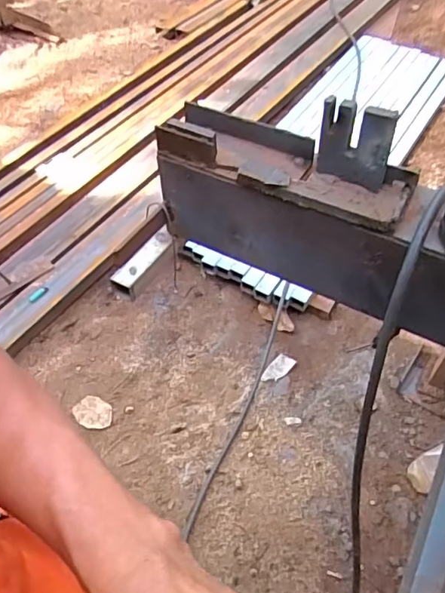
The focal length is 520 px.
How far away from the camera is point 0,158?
2.223 metres

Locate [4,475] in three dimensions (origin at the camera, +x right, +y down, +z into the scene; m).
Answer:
(-0.131, 0.108, 0.316)

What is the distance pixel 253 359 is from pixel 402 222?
3.442 ft

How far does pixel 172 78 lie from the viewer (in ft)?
8.606

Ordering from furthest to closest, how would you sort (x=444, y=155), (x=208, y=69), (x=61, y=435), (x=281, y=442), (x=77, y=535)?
(x=208, y=69), (x=444, y=155), (x=281, y=442), (x=61, y=435), (x=77, y=535)

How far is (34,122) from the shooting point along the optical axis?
2.409m

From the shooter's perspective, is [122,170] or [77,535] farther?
[122,170]

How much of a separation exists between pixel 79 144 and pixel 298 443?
5.070 ft

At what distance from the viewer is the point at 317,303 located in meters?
1.747

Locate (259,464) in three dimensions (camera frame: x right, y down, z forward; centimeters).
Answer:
(10.3, 46.3, 144.3)

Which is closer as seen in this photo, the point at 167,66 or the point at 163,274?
the point at 163,274

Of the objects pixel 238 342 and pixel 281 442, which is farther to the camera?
pixel 238 342

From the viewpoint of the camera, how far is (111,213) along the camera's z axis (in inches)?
76.83

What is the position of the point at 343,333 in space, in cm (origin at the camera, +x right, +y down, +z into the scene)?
(40.2, 12.1, 172.6)

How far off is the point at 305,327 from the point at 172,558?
1.504 m

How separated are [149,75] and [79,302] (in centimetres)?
143.0

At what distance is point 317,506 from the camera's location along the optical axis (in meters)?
1.378

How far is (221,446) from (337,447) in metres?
0.329

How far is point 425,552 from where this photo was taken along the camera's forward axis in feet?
1.882

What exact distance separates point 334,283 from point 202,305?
1.074m

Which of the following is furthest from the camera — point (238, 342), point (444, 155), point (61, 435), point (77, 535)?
point (444, 155)

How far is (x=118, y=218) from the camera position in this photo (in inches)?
76.68

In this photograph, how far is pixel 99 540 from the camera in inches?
10.78
